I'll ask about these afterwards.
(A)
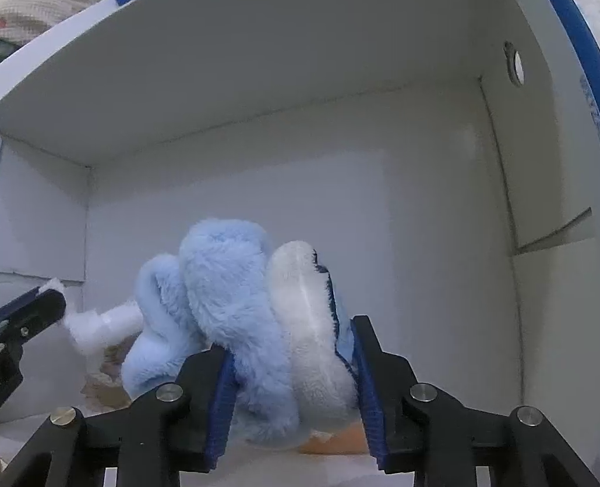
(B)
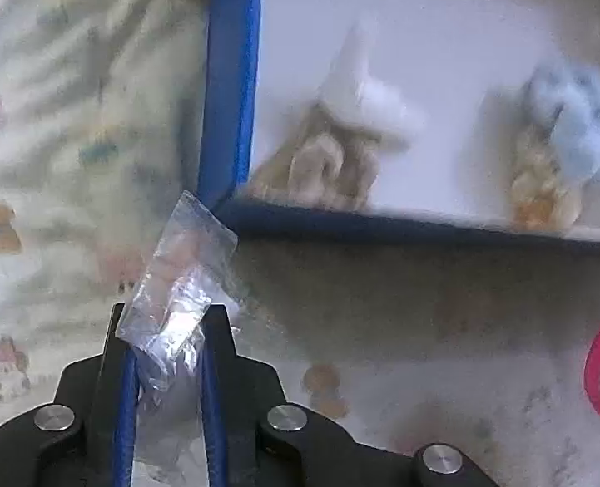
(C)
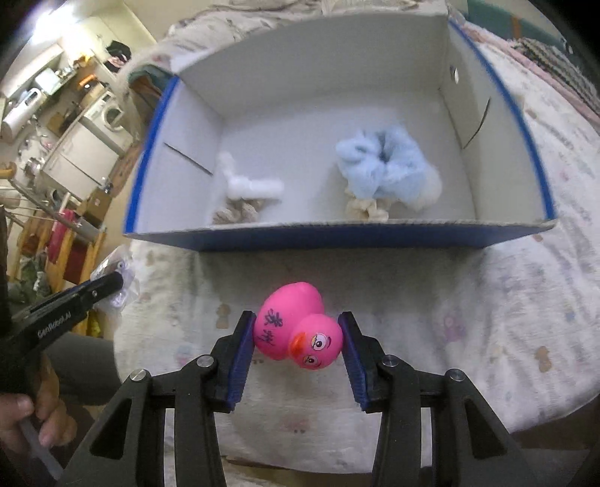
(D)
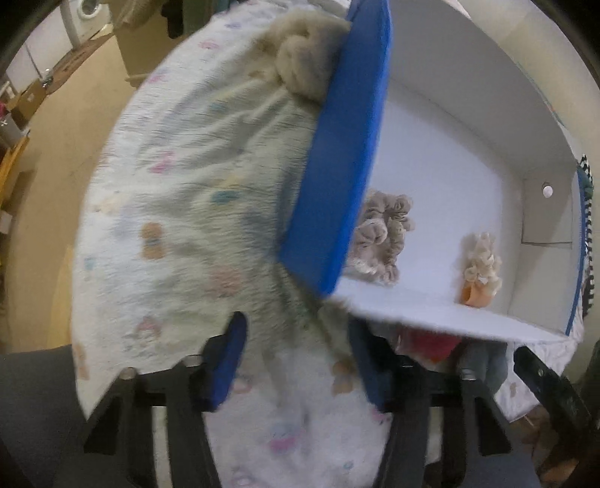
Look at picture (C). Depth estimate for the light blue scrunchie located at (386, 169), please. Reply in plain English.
About 15.7 centimeters from the camera.
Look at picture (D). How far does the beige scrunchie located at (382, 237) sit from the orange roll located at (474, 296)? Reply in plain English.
Around 14.3 centimeters.
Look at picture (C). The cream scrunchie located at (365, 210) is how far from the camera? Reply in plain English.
18.0 centimeters.
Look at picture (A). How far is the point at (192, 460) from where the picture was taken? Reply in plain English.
Its depth is about 6.4 centimeters.
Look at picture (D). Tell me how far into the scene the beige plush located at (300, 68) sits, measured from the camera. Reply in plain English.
Maybe 15.6 centimeters.
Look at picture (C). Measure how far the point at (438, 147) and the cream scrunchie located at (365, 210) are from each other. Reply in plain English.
Estimated: 12.2 centimeters.
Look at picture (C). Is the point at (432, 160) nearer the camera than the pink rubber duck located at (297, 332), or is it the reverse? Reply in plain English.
Should be the pink rubber duck located at (297, 332).
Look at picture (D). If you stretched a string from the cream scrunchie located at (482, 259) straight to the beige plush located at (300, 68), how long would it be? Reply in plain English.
Around 24.9 centimeters, point to point.
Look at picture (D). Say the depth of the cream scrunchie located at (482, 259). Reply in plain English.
The cream scrunchie located at (482, 259) sits about 17.6 centimeters away.
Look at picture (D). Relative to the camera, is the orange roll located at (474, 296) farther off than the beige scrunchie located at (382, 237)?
yes
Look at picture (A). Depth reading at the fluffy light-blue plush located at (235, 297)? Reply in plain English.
Roughly 10.1 centimeters.
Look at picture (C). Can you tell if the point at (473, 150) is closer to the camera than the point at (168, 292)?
yes
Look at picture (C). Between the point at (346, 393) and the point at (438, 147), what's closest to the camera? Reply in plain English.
It's the point at (346, 393).
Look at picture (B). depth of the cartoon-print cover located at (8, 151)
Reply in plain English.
The depth is 21.8 centimeters.
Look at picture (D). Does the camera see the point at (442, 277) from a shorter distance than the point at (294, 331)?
no
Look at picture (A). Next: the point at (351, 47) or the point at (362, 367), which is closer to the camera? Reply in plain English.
I'd say the point at (362, 367).
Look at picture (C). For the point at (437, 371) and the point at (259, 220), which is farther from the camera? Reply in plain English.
Looks like the point at (259, 220).
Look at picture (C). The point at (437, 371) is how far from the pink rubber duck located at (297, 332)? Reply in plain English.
Estimated: 13.1 centimeters.
